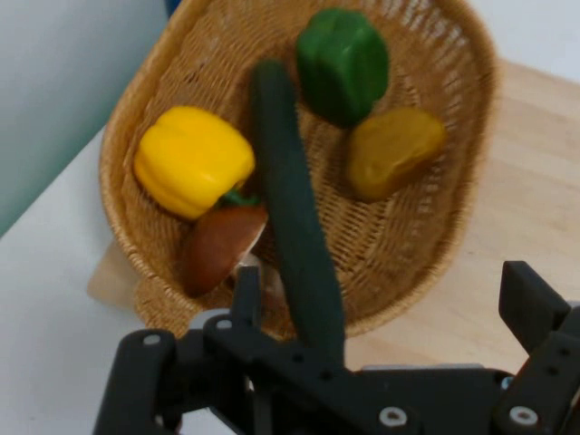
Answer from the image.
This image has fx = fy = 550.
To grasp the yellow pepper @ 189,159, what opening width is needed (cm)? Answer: 7.8 cm.
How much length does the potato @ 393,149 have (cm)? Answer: 8.9 cm.
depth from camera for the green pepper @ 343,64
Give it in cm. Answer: 42.6 cm.
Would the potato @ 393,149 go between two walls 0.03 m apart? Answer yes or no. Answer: No.
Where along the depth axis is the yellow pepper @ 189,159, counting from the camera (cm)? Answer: 38.1 cm.
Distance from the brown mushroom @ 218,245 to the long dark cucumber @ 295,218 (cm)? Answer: 5.5 cm.
